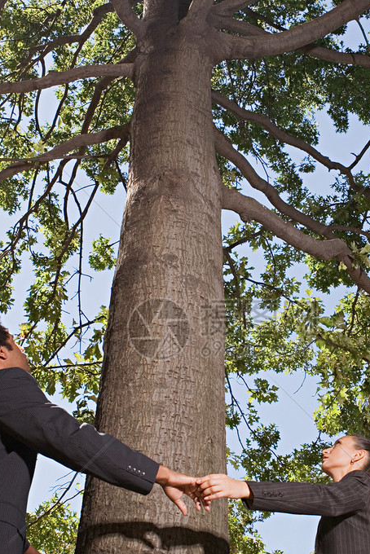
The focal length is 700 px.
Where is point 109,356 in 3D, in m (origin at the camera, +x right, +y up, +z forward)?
(-0.33, -0.36, 3.11)

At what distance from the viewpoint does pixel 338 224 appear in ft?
23.7

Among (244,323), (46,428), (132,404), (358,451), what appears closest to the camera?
(46,428)

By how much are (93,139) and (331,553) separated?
11.3 ft

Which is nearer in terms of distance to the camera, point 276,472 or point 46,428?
point 46,428

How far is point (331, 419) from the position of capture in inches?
295

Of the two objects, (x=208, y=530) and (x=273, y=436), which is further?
(x=273, y=436)

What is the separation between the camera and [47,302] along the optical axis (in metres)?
7.66

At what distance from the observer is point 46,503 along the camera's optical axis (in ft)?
23.7

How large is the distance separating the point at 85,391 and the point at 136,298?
4603mm

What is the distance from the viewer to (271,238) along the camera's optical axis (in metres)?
8.10

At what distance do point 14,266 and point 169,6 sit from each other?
380 cm

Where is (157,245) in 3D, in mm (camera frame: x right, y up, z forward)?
(-128, 146, 3375)

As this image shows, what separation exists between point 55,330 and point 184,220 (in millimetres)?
4472

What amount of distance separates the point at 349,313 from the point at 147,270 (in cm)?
527

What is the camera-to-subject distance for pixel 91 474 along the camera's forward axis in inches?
93.1

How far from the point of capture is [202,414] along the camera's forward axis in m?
2.83

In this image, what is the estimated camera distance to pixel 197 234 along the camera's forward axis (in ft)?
11.5

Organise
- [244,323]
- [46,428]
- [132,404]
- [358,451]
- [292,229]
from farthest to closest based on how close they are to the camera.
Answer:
[244,323]
[292,229]
[358,451]
[132,404]
[46,428]

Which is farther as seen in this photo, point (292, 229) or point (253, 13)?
point (253, 13)

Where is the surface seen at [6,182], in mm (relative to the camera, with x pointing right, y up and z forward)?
(-2208, 1152, 8912)

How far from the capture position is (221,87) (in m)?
9.86

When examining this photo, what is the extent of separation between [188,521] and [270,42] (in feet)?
11.6
